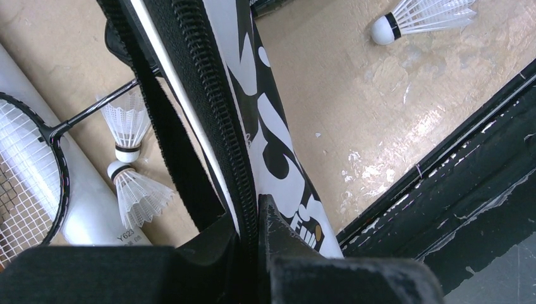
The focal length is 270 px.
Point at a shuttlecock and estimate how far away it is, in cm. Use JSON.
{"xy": [144, 196], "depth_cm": 28.6}
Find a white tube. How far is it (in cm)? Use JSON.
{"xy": [91, 227], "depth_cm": 29.1}
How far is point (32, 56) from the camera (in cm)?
33.7
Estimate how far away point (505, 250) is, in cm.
27.8
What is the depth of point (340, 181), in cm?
30.3
